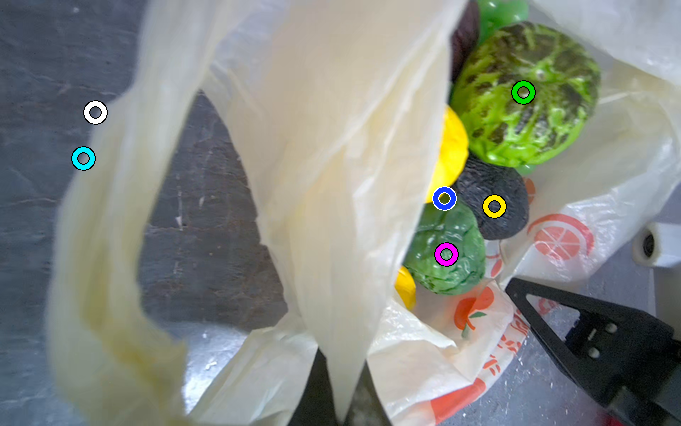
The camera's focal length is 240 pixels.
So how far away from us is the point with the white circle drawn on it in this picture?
Somewhere near 10.2 cm.

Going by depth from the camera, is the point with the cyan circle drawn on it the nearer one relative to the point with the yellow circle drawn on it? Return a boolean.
True

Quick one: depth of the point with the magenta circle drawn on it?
Maybe 13.4 cm.

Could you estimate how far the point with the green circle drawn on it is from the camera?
Estimated at 11.7 cm.

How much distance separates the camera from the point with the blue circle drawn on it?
Approximately 13.7 cm.

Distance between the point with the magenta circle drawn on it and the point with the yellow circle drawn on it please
Close to 5.2 cm.

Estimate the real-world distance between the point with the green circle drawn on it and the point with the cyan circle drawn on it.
It comes to 20.1 cm.

